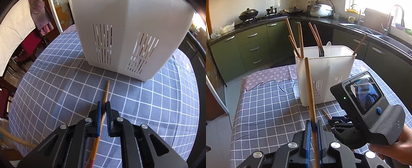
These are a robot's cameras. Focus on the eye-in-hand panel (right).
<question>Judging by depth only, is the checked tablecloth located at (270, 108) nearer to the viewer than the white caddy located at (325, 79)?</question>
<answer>nope</answer>
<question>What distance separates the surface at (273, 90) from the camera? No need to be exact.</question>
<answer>about 38 centimetres</answer>
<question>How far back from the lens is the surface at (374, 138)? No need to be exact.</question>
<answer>about 11 centimetres</answer>
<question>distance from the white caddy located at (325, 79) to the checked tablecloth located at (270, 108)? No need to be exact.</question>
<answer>about 19 centimetres</answer>
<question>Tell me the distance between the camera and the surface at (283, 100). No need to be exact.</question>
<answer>about 35 centimetres</answer>
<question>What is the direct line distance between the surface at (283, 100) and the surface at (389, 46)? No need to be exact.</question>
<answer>about 81 centimetres</answer>
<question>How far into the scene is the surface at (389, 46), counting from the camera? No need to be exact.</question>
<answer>about 64 centimetres</answer>
